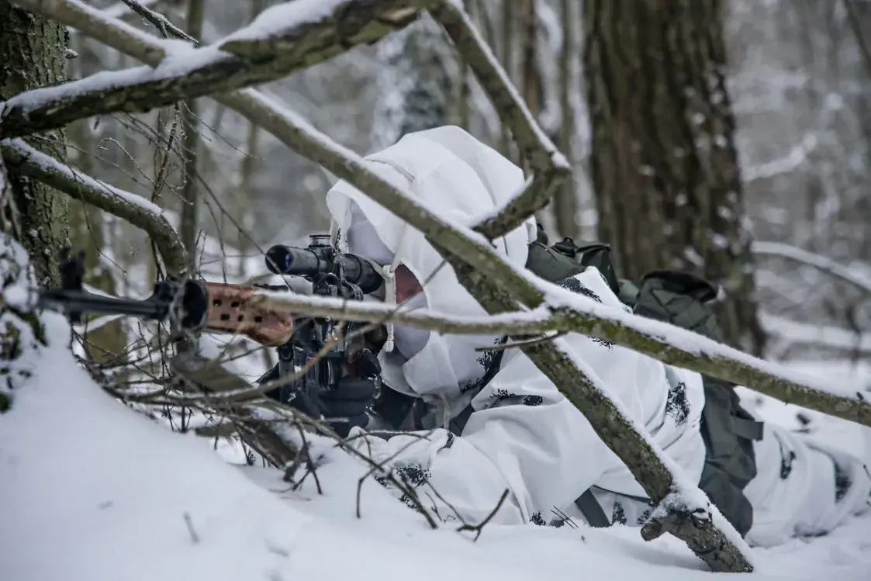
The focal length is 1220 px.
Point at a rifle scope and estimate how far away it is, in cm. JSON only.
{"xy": [323, 264], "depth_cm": 156.3}
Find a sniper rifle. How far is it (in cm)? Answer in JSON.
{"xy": [247, 318], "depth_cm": 130.7}
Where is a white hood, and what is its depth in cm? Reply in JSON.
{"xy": [395, 241], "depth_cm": 174.6}
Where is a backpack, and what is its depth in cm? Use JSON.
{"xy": [720, 394], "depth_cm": 196.6}
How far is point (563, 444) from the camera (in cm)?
166.3
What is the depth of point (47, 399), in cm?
120.7
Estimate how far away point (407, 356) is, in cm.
182.9
